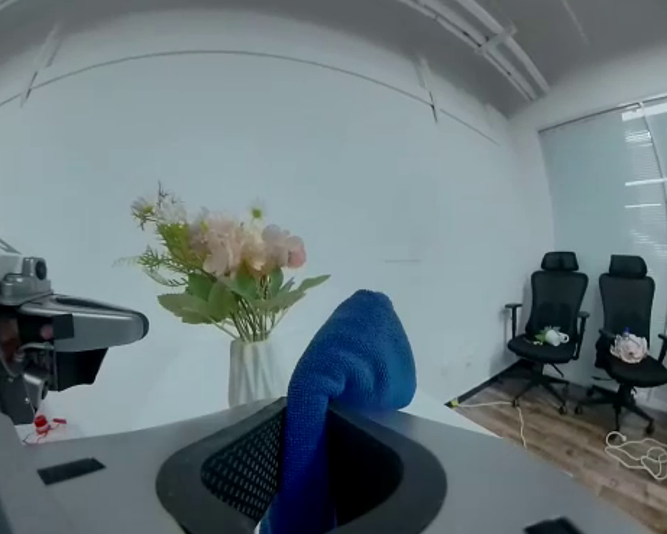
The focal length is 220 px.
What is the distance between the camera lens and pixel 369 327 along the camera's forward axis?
106mm

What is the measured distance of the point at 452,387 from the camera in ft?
4.371

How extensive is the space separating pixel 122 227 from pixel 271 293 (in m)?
0.831

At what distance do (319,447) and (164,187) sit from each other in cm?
92.2

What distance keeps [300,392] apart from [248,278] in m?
0.102

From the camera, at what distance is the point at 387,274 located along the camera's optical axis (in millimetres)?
1064

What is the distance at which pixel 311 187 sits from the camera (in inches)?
35.64

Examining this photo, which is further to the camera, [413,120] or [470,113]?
[470,113]

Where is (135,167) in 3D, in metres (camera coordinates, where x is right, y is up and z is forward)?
(-0.727, 0.396, 0.602)

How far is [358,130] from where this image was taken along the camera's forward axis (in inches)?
39.84

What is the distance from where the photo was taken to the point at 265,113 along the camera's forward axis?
821mm

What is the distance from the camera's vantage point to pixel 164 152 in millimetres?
651

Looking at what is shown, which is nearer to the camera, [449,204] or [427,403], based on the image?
[427,403]

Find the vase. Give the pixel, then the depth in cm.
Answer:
[248,369], 16.9 cm

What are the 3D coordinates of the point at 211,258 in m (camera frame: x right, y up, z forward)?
(-0.095, 0.008, 0.156)

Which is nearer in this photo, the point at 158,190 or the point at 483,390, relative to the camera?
the point at 158,190

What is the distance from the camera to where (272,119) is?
0.835 m

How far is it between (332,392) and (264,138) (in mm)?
981
